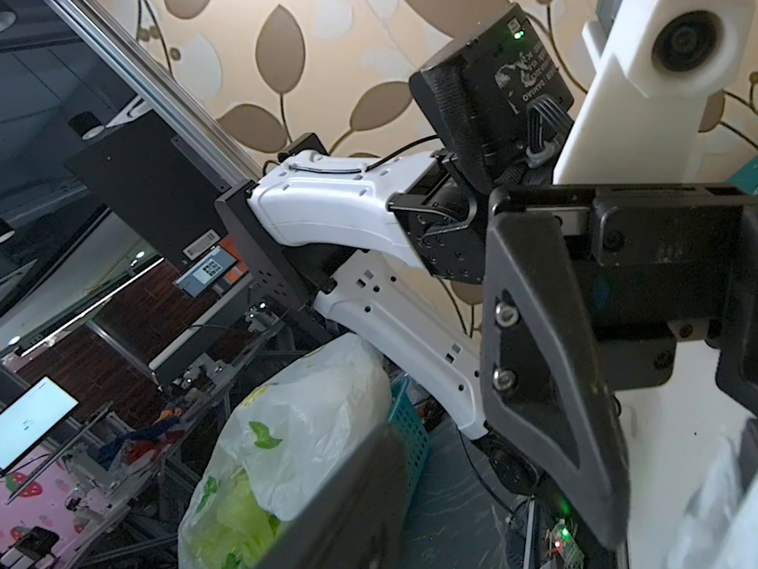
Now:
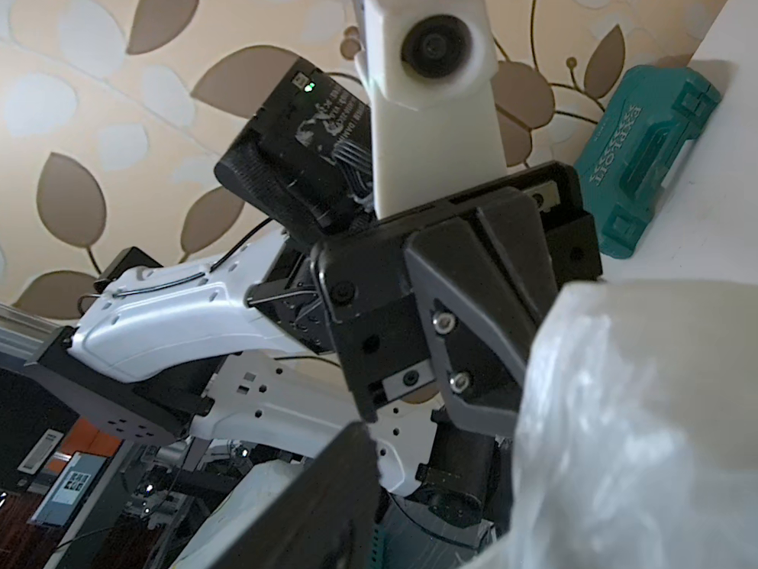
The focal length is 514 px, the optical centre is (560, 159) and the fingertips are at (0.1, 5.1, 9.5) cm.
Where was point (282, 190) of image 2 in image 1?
[466, 119]
